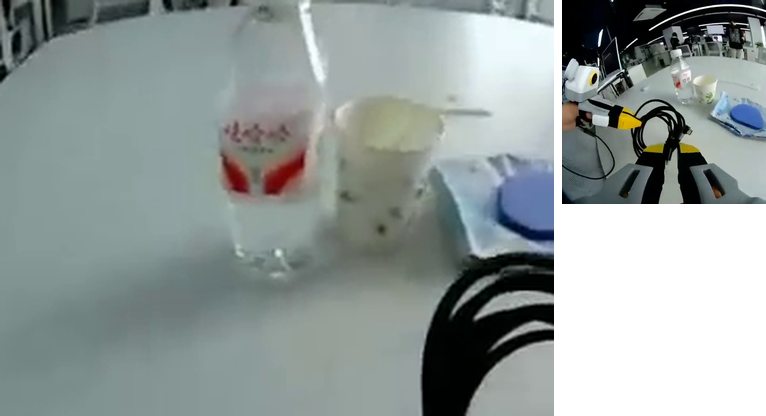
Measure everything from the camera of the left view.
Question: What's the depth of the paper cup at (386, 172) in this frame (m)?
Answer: 0.240 m

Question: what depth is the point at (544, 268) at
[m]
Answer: 0.145 m

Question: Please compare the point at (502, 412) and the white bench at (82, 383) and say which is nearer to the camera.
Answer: the point at (502, 412)

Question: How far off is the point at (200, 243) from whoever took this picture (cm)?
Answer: 30.2 cm

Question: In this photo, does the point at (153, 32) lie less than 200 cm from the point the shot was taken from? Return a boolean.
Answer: true

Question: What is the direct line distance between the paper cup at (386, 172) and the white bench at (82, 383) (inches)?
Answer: 8.2 in

